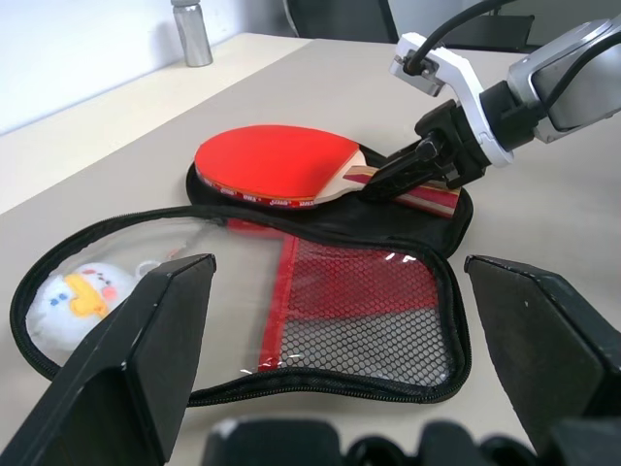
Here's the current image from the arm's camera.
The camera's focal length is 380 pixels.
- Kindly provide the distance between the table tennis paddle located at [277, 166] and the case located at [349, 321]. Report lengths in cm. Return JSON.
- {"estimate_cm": 18.4}
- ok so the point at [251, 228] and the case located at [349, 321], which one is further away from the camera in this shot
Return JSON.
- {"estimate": "point at [251, 228]"}
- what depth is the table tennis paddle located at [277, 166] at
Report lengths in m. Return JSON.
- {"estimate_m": 0.368}
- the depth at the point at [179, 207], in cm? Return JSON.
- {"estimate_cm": 33.8}
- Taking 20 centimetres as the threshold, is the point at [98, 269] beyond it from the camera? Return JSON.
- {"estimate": true}
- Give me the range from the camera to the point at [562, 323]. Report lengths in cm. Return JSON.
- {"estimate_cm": 6.6}
